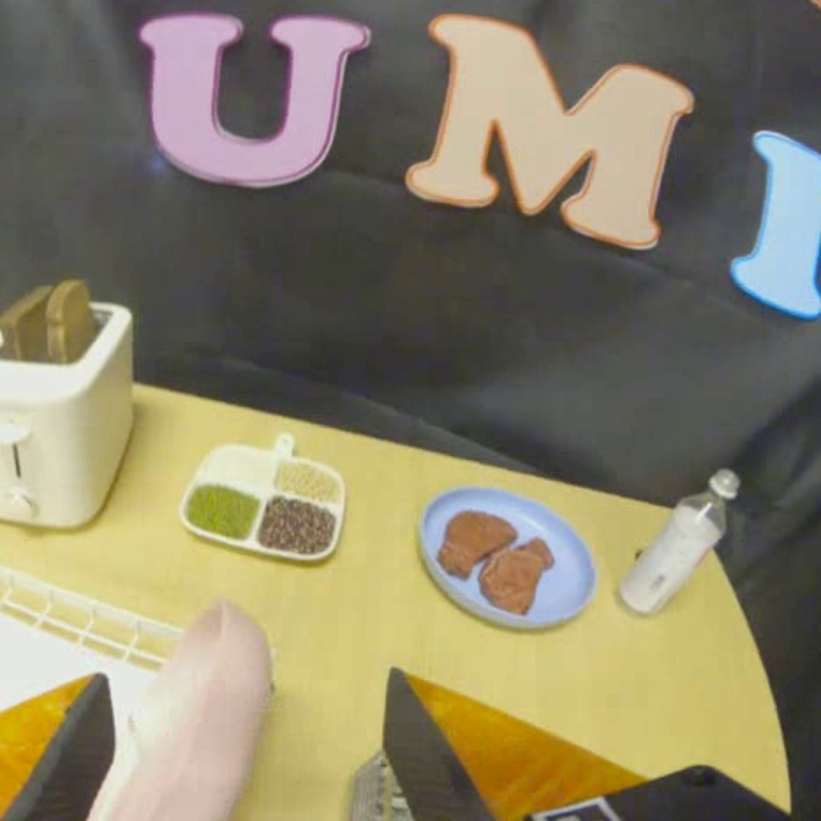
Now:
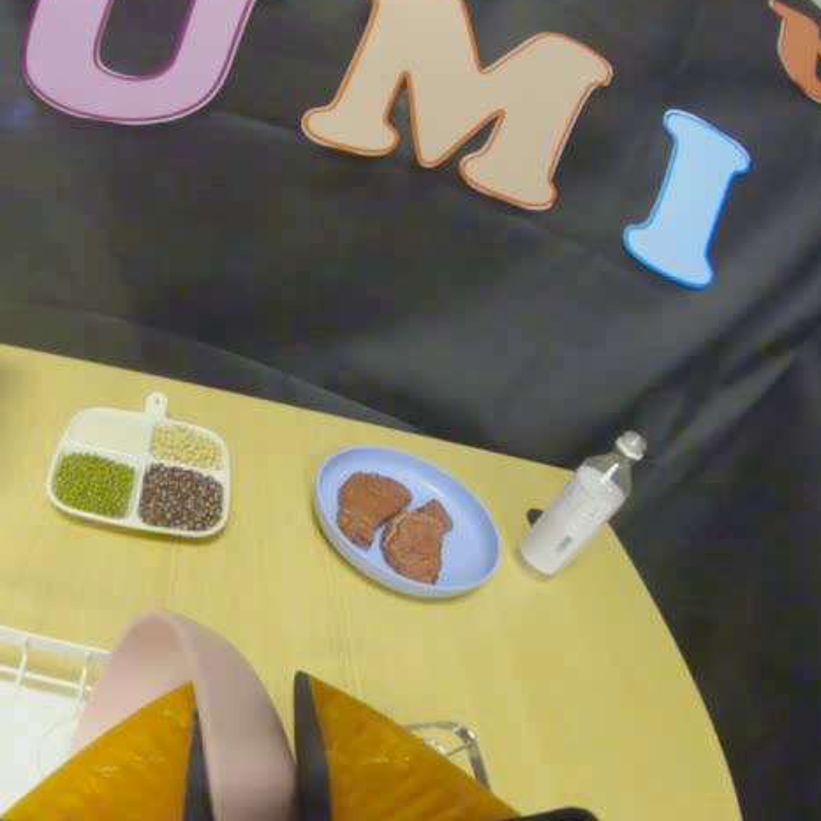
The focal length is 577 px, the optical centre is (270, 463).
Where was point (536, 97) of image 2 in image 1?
[624, 134]
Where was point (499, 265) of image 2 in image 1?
[611, 306]
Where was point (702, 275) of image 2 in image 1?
[813, 305]
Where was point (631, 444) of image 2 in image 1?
[724, 482]
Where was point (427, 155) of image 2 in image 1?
[528, 203]
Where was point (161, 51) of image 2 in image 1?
[271, 116]
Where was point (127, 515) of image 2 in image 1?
[248, 538]
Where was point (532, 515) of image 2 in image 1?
[637, 555]
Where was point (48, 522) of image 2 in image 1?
[179, 540]
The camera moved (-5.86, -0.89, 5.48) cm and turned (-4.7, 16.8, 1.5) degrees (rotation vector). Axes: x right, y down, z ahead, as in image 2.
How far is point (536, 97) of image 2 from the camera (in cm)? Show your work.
In image 1: (624, 134)
Lens distortion: too large to triangulate
Estimated depth ≈ 52.7 cm
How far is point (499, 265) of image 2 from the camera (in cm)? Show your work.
In image 1: (611, 306)
Lens distortion: too large to triangulate
Estimated depth ≈ 68.8 cm
